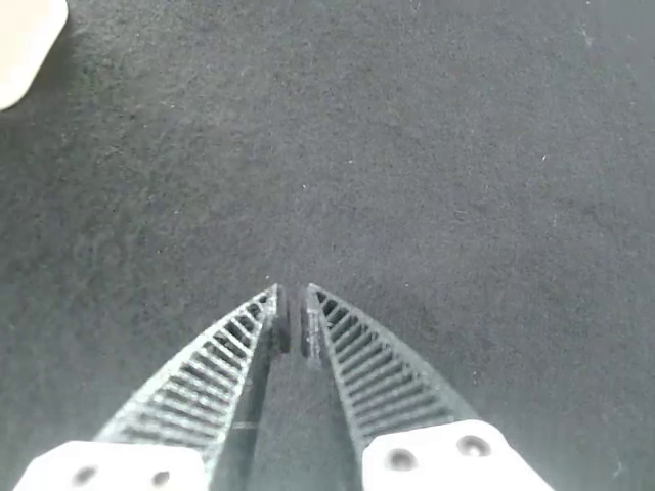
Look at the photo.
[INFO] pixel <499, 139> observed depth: 22 centimeters
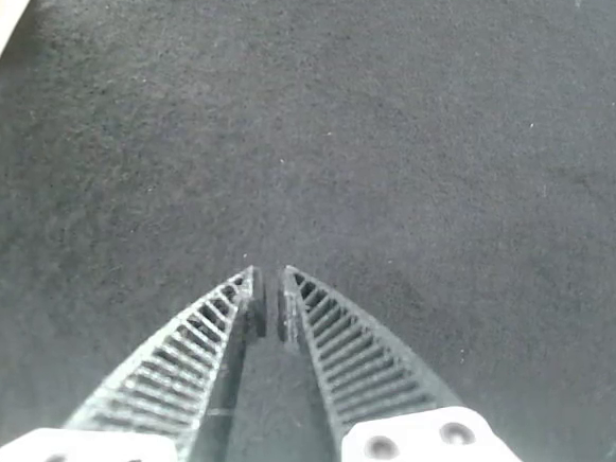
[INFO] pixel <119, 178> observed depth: 18 centimeters
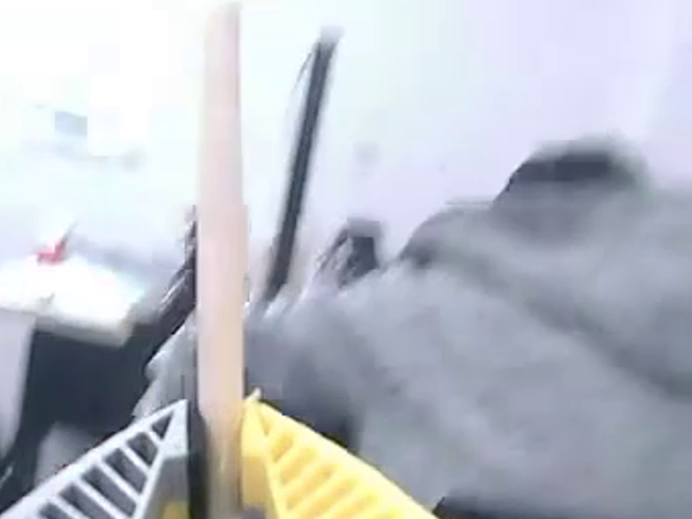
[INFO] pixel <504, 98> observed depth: 209 centimeters
